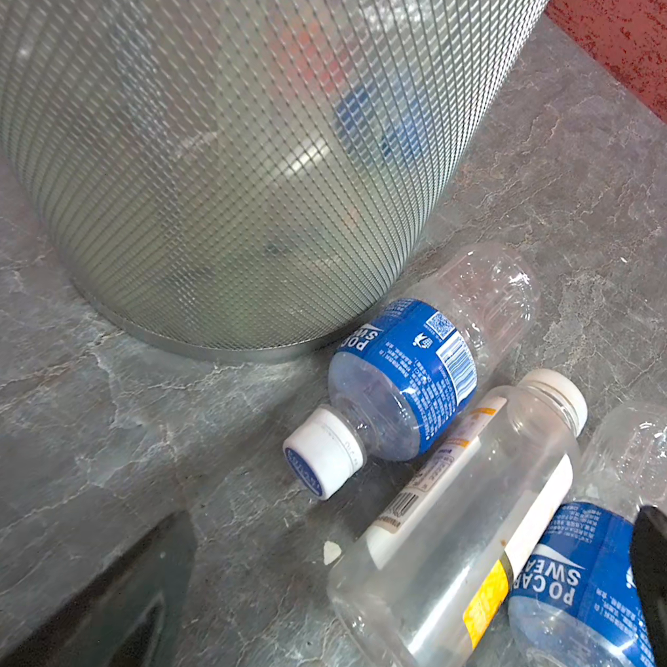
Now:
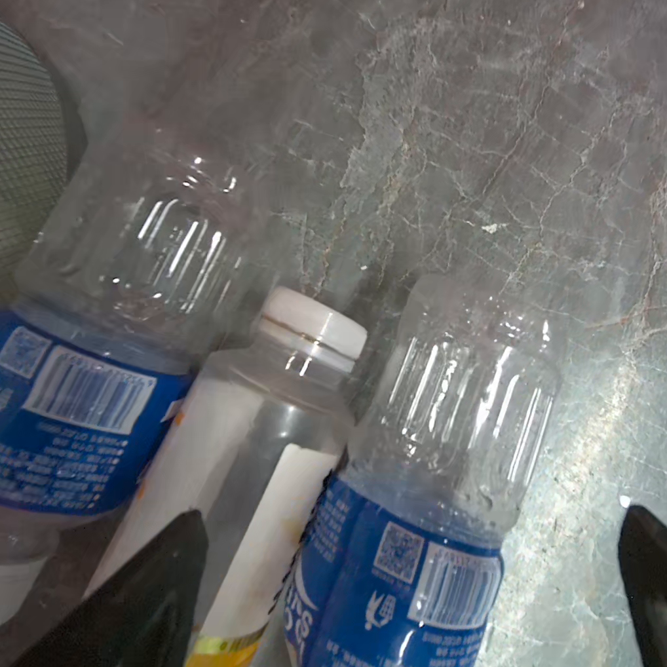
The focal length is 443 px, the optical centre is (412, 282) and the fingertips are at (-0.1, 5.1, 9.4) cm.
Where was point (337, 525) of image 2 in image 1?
[590, 523]
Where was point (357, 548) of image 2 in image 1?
[612, 538]
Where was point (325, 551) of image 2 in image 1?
[581, 537]
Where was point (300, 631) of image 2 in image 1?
[567, 581]
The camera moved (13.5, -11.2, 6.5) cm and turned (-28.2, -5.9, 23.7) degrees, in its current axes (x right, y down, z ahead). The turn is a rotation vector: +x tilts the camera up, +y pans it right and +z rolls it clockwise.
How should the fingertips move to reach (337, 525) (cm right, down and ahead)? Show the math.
Match in image 1: (590, 523)
Lens distortion: small
Corrected for the turn = (590, 523) rotated by (28.2, 5.9, -23.7) degrees = (662, 202)
Parallax in x = 662 - 337 = 325 px
Pixels from centre = 662 - 412 = 250 px
Depth = (focal length * move right - pixels from centre * move ahead) / parallax = (443 * 13.5 - 250 * 6.5) / 325 = (5980.5 - 1625) / 325 = 4355.5 / 325 = 13.4 cm
Right of the camera ~ -2.3 cm
Down from the camera ~ 6.9 cm
Offset = (right, down, depth) - fingertips = (-2.3, 6.9, 13.4) - (-0.1, 5.1, 9.4) = (-2.2, 1.8, 4.0) cm
If I closed now, would that point be between the fingertips? no
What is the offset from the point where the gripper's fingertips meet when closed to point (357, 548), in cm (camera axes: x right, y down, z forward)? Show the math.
Match in image 1: (612, 538)
Lens distortion: small
Corrected for the turn = (612, 538) rotated by (28.2, 5.9, -23.7) degrees = (686, 206)
Parallax in y = 206 - 548 = -342 px
Pixels from centre = 206 - 282 = -76 px
Depth = (focal length * move down - pixels from centre * move ahead) / parallax = (443 * (-11.2) - (-76) * 6.5) / (-342) = (-4961.6 - (-494)) / (-342) = -4467.6 / (-342) = 13.1 cm
Right of the camera ~ -1.6 cm
Down from the camera ~ 7.4 cm
Offset = (right, down, depth) - fingertips = (-1.6, 7.4, 13.1) - (-0.1, 5.1, 9.4) = (-1.5, 2.3, 3.7) cm
If I closed now, would that point be between the fingertips? no
